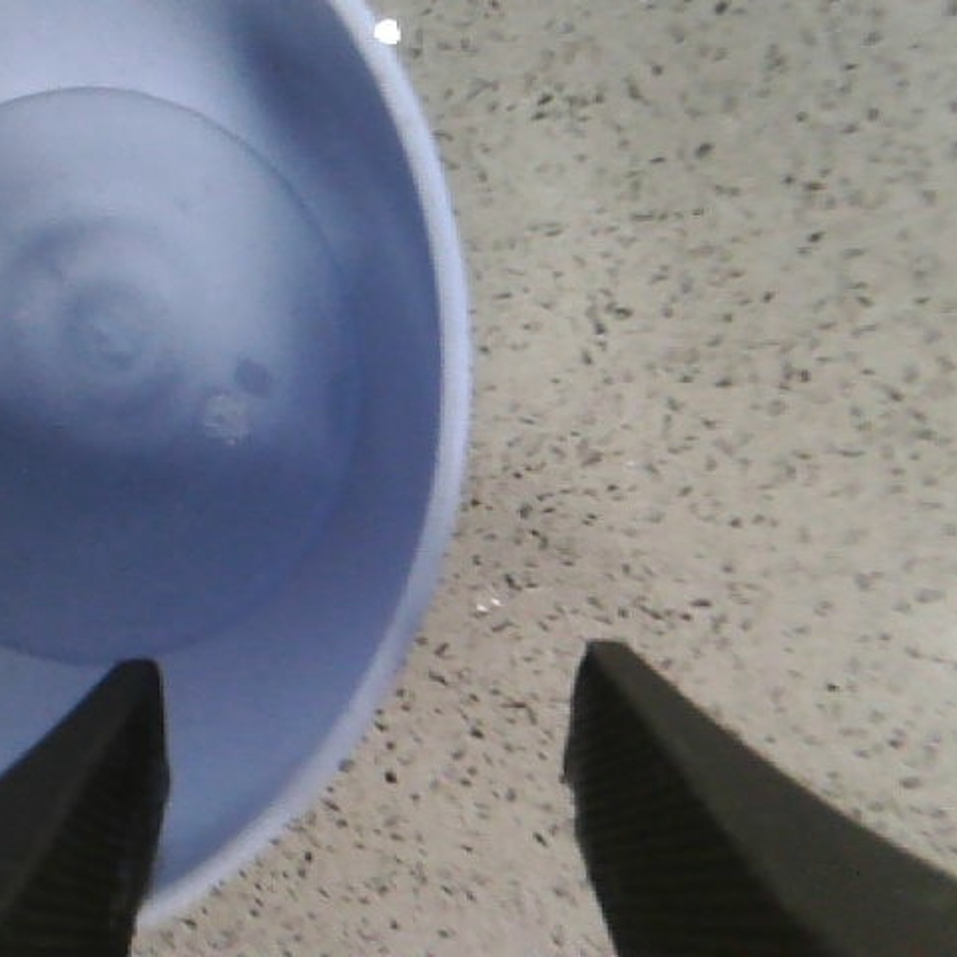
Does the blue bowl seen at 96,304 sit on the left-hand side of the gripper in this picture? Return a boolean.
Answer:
True
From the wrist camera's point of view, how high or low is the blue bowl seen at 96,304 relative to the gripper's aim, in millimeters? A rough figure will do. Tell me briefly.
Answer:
Approximately 32 millimeters up.
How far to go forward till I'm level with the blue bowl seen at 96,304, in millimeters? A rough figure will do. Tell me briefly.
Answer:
Still 93 millimeters.
